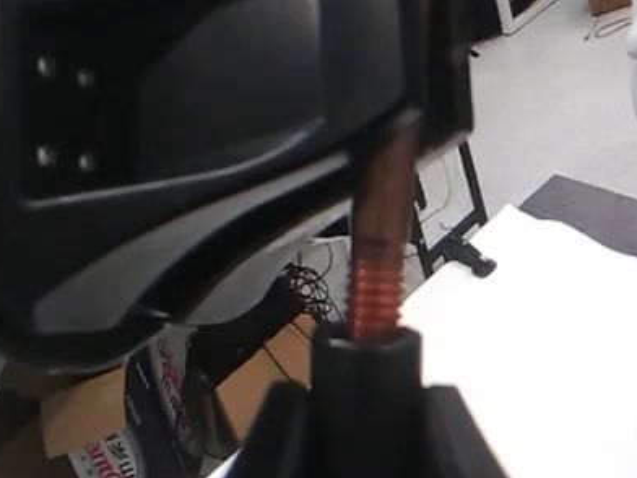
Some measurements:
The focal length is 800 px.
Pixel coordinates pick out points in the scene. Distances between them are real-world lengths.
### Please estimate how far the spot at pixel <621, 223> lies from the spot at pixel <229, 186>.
About 66.9 cm, straight-line.

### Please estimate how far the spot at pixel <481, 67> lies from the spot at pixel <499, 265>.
About 269.7 cm, straight-line.

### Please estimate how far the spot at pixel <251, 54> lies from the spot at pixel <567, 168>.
About 233.8 cm, straight-line.

